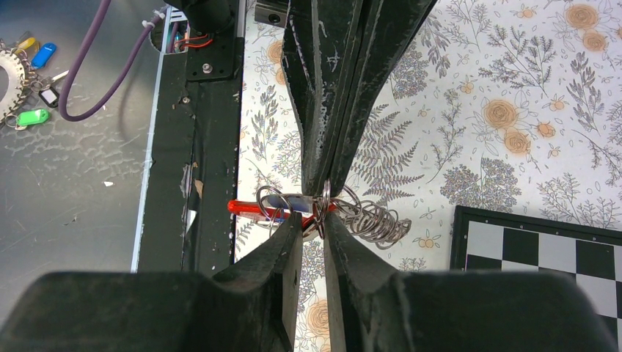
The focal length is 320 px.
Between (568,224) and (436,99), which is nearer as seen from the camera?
(568,224)

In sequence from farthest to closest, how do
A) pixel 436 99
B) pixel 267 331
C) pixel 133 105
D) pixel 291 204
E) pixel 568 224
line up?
pixel 133 105 → pixel 436 99 → pixel 568 224 → pixel 291 204 → pixel 267 331

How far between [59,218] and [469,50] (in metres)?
0.59

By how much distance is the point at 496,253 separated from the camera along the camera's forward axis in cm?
33.3

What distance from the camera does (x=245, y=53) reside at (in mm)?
457

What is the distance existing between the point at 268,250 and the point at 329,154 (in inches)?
1.78

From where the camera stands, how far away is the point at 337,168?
12.4cm

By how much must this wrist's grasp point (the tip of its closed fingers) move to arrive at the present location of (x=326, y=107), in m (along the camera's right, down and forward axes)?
(0.005, -0.045, -0.033)

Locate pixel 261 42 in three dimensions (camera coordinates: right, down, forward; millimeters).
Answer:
(-76, -199, 459)

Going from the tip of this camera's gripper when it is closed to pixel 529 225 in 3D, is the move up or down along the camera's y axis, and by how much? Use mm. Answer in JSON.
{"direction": "down", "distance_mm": 31}

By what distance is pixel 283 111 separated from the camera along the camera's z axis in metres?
0.43

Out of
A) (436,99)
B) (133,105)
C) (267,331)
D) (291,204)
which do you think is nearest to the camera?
(267,331)

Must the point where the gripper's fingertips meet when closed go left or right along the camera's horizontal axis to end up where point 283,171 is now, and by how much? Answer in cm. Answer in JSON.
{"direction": "left", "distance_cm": 3.8}

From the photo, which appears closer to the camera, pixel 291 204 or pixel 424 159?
pixel 291 204

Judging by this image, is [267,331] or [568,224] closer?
[267,331]

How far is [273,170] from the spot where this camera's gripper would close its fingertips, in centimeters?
26.4

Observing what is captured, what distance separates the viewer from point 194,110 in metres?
0.44

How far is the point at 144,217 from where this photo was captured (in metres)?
0.41

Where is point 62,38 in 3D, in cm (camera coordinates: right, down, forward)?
(-40.3, -22.6, 50.2)

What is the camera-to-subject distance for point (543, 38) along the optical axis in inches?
16.25

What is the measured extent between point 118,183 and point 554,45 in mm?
604

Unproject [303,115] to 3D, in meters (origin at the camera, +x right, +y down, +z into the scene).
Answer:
(-0.005, -0.030, 0.147)

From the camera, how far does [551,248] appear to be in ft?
1.08

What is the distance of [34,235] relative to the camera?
16.47 inches

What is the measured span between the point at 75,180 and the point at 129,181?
8.3cm

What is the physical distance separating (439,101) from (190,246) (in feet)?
1.20

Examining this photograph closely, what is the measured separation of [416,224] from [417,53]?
0.758ft
